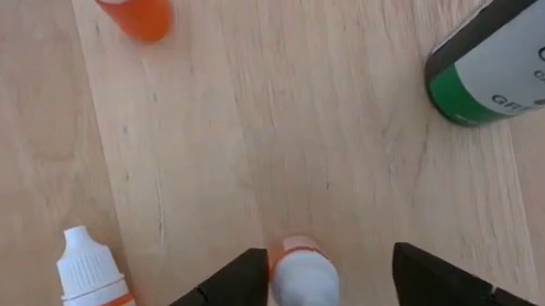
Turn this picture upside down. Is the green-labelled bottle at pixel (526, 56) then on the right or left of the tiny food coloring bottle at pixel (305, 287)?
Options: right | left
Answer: left
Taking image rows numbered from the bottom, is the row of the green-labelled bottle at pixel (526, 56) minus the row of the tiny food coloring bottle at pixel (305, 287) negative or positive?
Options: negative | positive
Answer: positive
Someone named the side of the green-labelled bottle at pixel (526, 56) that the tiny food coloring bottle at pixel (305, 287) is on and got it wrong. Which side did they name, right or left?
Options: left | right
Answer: right
